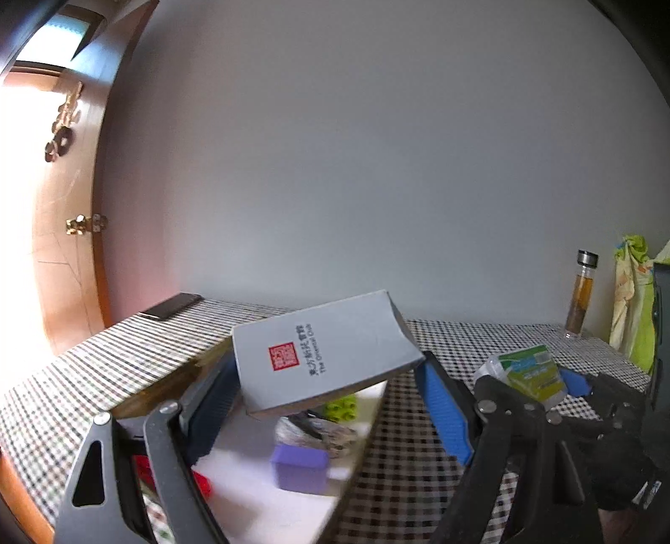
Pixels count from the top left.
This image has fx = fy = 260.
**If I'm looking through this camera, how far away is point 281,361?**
Around 3.8 inches

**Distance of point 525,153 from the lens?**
Around 17.5 inches

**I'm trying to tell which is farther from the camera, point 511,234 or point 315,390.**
Point 511,234

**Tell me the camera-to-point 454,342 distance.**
Around 16.8 inches

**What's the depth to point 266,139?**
Around 20.6 inches

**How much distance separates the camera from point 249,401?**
Around 3.4 inches

